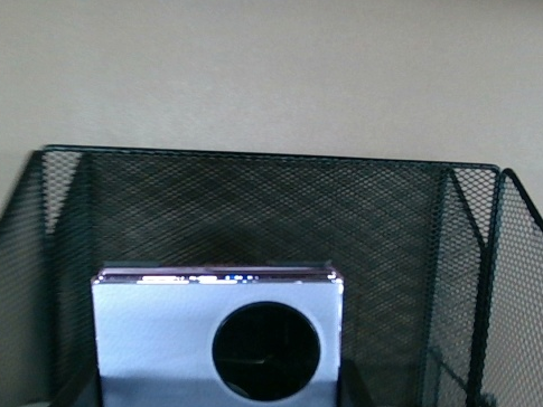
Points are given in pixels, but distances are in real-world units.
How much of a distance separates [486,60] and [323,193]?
0.483 ft

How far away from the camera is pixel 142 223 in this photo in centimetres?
28.3

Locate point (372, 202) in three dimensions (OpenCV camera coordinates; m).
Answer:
(0.069, 0.000, 0.303)

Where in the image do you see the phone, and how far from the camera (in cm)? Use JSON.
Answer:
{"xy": [174, 337], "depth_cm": 13.2}

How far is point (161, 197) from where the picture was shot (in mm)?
282

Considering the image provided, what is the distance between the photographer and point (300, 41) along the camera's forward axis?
0.942 feet

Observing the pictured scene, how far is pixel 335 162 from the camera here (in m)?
0.29

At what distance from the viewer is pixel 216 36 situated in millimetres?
279

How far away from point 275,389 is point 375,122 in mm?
212

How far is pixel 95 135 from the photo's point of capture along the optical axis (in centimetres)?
27.4

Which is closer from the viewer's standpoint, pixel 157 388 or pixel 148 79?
pixel 157 388

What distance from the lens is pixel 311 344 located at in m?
0.13

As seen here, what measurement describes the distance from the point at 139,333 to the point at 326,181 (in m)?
0.19

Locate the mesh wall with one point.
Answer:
(230,202)

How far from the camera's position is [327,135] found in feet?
0.97

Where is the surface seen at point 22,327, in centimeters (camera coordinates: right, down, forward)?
(-11.2, 5.6, 18.8)

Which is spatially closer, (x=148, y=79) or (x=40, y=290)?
(x=40, y=290)

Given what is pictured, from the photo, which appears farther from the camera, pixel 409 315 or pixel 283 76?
pixel 409 315

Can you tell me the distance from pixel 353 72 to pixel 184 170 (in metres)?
0.13
